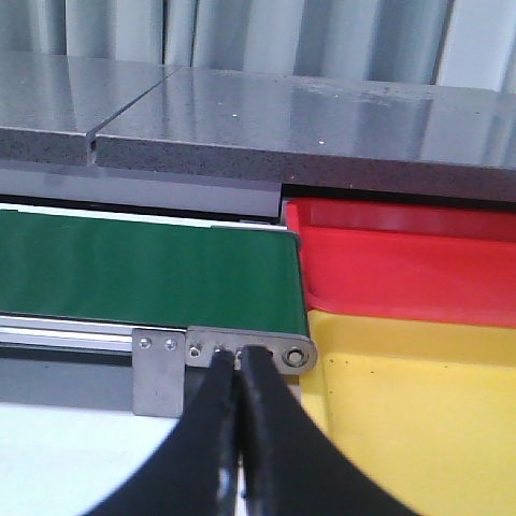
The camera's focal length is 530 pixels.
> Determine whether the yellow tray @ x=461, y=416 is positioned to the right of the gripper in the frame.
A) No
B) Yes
B)
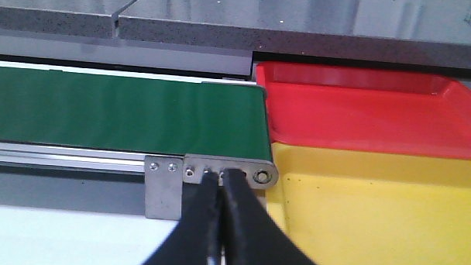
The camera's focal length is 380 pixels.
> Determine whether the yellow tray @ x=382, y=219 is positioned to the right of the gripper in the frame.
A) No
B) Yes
B)
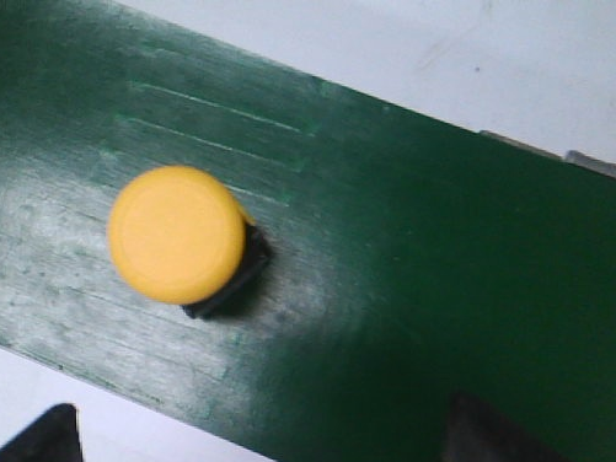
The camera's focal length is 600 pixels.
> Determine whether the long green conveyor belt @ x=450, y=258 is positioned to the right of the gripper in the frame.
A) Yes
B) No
A)
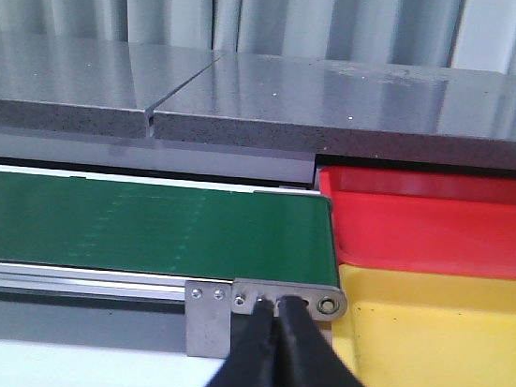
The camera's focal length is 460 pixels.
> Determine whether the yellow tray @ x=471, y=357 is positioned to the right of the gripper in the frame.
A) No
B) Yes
B)
